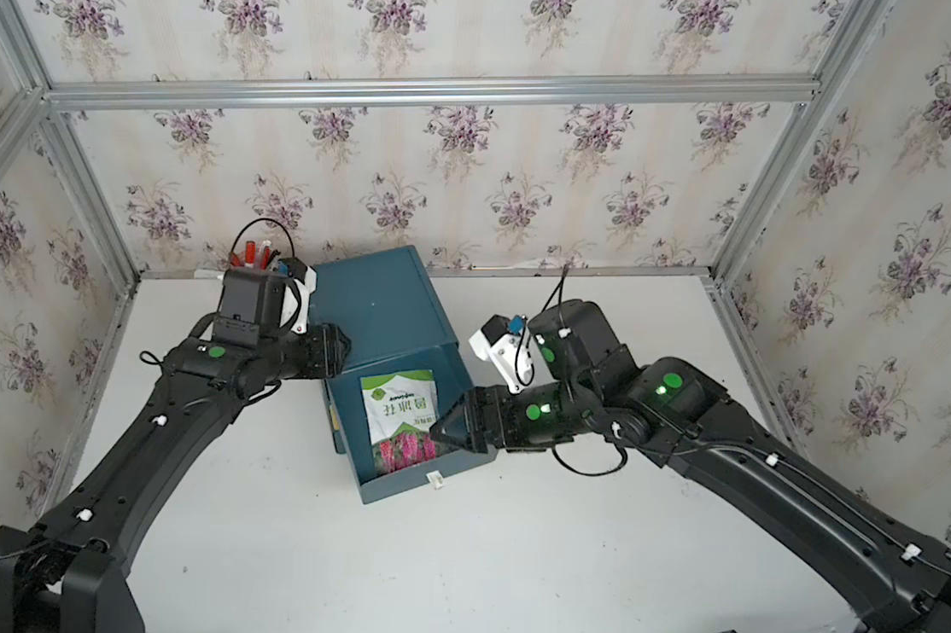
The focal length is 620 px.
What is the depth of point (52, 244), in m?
1.01
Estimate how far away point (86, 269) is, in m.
1.13
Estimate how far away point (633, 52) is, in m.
0.95
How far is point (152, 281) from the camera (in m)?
1.24
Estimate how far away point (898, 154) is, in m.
0.85
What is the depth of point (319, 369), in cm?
73.0
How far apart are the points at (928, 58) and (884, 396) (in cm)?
44.9
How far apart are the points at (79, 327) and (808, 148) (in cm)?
127.4
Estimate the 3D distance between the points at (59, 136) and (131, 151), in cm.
10.7
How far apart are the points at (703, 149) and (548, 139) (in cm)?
27.0
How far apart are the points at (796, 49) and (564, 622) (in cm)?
90.5
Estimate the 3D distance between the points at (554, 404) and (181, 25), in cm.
76.0
